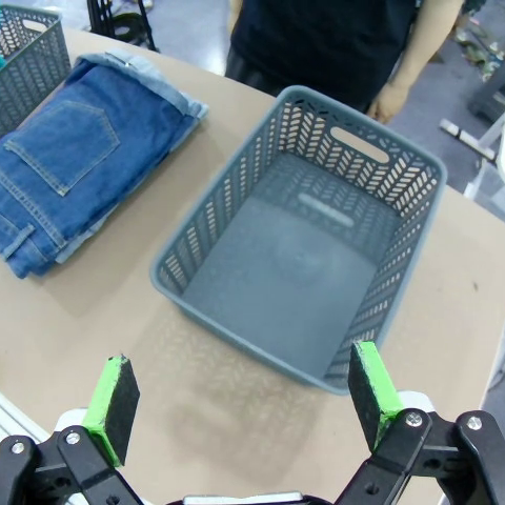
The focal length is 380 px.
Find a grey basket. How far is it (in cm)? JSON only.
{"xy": [291, 260], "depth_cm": 49.1}
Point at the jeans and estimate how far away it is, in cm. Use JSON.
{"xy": [57, 174], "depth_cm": 43.8}
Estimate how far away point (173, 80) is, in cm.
59.4
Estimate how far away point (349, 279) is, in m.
0.490
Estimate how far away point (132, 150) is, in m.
0.476
